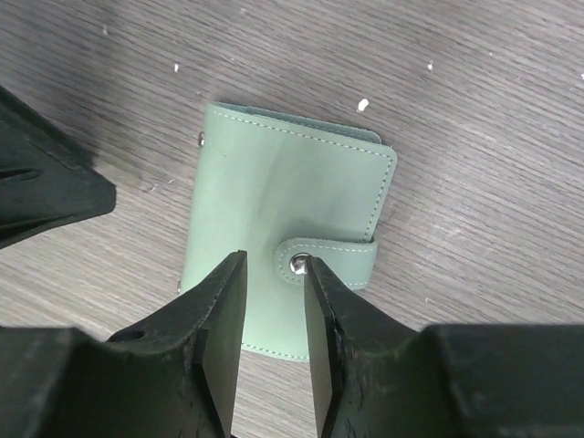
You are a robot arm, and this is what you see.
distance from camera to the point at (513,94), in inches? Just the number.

6.1

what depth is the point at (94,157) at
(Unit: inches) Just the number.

7.2

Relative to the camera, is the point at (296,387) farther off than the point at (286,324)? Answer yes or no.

Yes.

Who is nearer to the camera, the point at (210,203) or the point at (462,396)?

point at (462,396)

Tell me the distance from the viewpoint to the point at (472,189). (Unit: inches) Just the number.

6.6

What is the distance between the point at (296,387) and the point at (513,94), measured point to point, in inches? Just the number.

6.7

